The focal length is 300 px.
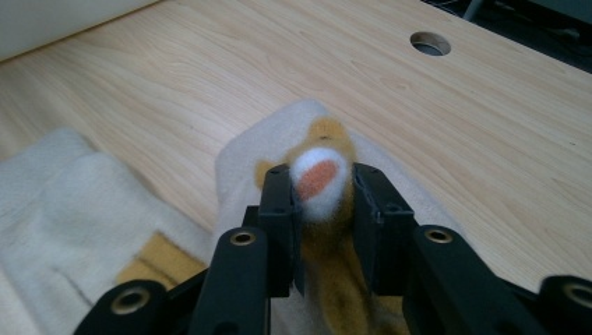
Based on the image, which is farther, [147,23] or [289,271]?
[147,23]

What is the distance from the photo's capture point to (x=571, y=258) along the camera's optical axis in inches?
8.89

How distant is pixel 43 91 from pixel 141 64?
8.9 cm

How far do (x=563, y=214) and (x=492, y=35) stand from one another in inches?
10.08

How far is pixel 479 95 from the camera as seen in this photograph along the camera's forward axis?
0.32 metres

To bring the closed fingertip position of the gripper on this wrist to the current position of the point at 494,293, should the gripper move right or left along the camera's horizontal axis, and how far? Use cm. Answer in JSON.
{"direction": "right", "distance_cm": 2.5}

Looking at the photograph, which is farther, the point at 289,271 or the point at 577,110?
the point at 577,110

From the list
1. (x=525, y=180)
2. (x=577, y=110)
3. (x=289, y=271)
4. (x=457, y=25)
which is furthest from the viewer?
(x=457, y=25)

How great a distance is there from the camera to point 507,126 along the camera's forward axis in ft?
0.98

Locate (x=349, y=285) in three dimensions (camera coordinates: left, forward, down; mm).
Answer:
(-16, 90, 35)

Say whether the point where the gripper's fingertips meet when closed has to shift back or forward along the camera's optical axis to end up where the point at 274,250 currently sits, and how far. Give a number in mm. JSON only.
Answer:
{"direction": "back", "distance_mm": 38}

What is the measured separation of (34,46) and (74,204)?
0.727ft

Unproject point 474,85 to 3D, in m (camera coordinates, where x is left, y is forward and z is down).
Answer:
(-0.196, 0.331, -0.089)

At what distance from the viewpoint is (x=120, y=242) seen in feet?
0.64

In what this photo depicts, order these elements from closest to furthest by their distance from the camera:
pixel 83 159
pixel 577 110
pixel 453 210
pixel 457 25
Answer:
pixel 83 159 < pixel 453 210 < pixel 577 110 < pixel 457 25

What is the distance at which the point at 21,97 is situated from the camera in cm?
27.3

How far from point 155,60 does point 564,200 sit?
40.3cm

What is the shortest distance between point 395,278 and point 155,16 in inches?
15.83

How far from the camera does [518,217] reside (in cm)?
24.2

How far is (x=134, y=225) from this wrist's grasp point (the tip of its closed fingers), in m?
0.14

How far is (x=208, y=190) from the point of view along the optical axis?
0.23 metres

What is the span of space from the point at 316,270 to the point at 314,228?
14mm

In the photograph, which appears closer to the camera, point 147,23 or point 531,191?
point 531,191

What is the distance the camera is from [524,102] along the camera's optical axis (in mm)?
321

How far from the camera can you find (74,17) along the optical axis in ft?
1.04

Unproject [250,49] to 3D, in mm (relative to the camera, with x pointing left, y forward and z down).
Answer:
(50, 337, -131)

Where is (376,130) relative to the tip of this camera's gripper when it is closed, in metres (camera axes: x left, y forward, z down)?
(-0.066, 0.171, -0.041)
